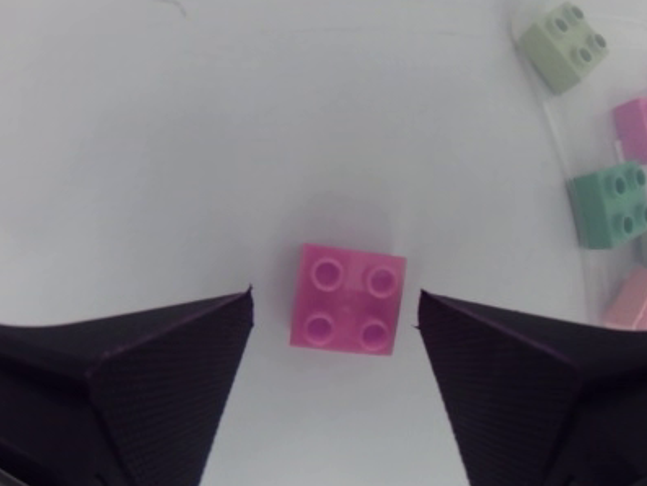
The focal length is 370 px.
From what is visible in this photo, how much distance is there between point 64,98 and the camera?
119 millimetres

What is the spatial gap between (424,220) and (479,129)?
4.4 cm

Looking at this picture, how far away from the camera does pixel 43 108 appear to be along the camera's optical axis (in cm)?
11.8

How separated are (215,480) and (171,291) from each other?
0.260ft

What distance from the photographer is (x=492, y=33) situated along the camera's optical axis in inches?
5.19

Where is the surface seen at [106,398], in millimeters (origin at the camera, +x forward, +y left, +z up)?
(47, 33, -25)

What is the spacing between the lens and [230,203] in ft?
0.408

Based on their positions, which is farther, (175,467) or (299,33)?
(299,33)

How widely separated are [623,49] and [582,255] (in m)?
0.129

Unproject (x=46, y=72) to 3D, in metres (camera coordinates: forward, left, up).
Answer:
(0.118, 0.125, 0.071)

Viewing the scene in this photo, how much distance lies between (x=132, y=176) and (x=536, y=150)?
0.525 ft

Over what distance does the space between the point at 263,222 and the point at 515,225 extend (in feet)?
0.315

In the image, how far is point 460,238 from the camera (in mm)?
130

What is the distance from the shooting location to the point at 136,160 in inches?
4.79

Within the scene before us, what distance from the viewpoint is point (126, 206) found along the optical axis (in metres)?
0.121

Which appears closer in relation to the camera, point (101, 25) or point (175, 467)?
point (175, 467)

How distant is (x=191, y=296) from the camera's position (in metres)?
0.123

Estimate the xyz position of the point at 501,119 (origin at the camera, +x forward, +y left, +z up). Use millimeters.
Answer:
(131, -72, 49)

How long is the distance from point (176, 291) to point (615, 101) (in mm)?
220

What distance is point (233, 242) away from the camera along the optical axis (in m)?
0.124
